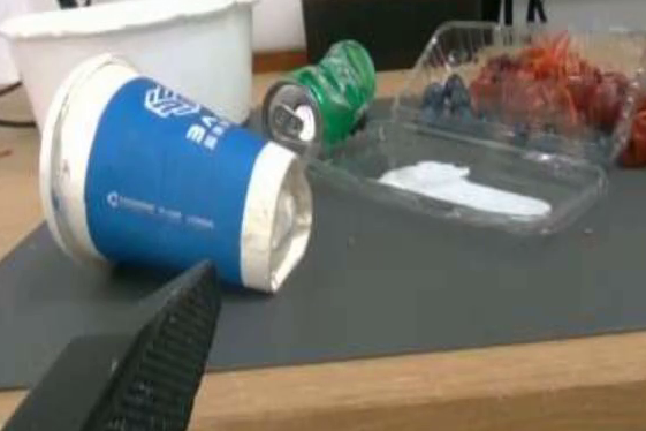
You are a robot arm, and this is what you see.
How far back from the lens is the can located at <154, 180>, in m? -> 0.273 m.
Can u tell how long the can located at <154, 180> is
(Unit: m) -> 0.133 m.
